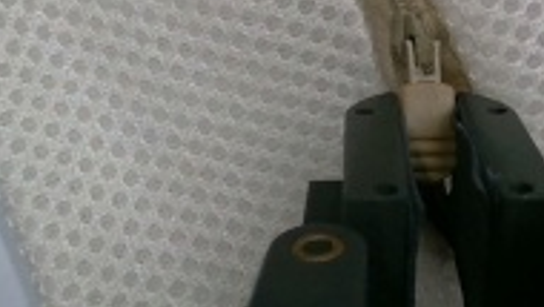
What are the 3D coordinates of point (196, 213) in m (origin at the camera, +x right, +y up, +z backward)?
(-0.014, -0.012, -0.129)

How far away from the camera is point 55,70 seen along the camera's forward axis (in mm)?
138

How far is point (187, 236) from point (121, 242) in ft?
0.044

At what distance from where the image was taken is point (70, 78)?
138 millimetres

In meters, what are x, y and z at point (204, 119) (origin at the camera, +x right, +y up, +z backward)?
(-0.012, 0.007, -0.121)

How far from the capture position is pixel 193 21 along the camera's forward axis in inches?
4.65

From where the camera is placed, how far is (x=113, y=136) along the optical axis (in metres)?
0.137

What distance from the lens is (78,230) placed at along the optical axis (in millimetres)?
137

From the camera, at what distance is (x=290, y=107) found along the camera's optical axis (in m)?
0.118

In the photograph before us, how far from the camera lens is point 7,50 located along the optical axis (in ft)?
0.454

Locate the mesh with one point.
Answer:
[127, 18]

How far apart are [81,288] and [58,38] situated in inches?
2.04

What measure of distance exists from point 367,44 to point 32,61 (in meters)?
0.072

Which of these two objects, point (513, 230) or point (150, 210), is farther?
point (150, 210)

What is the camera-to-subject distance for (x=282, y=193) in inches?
4.85

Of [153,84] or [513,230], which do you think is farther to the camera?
[153,84]

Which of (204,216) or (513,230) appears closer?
(513,230)

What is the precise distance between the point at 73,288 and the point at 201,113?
0.042 metres
